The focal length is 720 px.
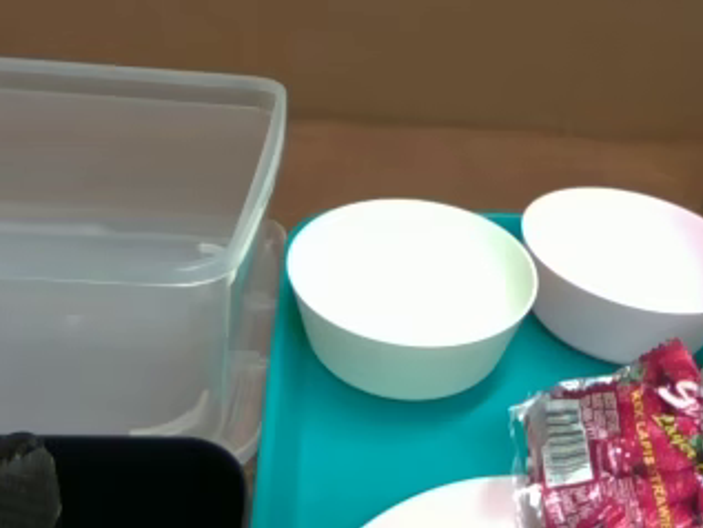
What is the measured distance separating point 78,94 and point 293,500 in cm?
24.4

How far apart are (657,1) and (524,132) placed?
149 millimetres

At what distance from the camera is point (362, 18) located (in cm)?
56.1

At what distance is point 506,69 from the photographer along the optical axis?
22.92 inches

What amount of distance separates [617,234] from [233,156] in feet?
0.730

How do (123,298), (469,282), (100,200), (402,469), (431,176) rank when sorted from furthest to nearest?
1. (431,176)
2. (100,200)
3. (469,282)
4. (402,469)
5. (123,298)

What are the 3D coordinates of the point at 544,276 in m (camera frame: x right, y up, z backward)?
(0.095, -0.006, -0.349)

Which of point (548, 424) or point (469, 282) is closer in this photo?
point (548, 424)

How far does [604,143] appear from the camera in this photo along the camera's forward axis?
1.959 feet

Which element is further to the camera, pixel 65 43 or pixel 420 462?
pixel 65 43

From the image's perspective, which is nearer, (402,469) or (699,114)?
(402,469)

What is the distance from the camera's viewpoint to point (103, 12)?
561 mm

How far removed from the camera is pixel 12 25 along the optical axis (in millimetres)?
568

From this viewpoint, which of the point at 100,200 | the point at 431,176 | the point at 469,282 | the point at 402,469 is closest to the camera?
the point at 402,469

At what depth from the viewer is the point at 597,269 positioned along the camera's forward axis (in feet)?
1.325

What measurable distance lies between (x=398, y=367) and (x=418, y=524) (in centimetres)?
6.7

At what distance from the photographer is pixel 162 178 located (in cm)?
42.2

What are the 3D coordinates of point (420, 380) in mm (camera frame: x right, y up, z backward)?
(30, -50, -315)

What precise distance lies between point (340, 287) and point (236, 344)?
5.7 centimetres

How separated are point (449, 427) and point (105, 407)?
0.144 m

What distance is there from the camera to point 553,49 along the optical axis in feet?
1.878

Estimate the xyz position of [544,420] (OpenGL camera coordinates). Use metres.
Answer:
(0.069, -0.056, -0.256)

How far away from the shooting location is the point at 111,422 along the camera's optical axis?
0.294 metres
